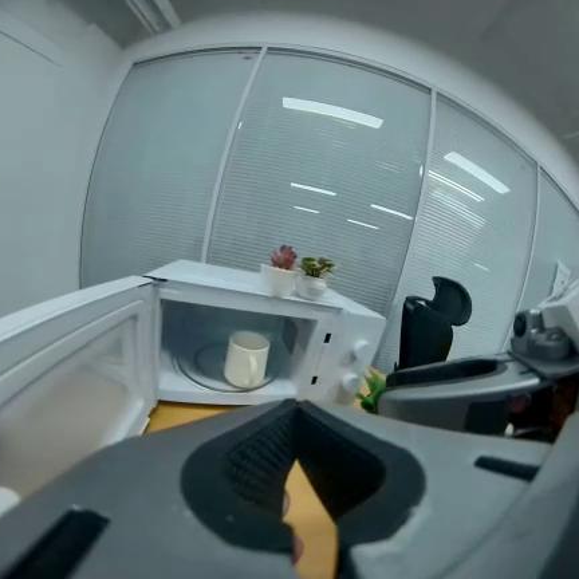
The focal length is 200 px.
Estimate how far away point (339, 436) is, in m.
0.068
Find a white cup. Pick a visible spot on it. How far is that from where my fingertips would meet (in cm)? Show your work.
Where the fingertips would meet: at (313, 393), depth ≈ 11.0 cm
White cup: at (251, 370), depth ≈ 36.7 cm
Ahead = object depth - fingertip depth = 36.7 - 11.0 = 25.7 cm
Right of the fingertips ≈ -9.9 cm
Down from the fingertips ≈ 8.0 cm
Straight-line distance = √(ahead² + right² + down²) = √(25.7² + (-9.9)² + 8.0²) = 28.7 cm
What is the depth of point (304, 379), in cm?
41.4
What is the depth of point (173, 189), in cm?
95.2
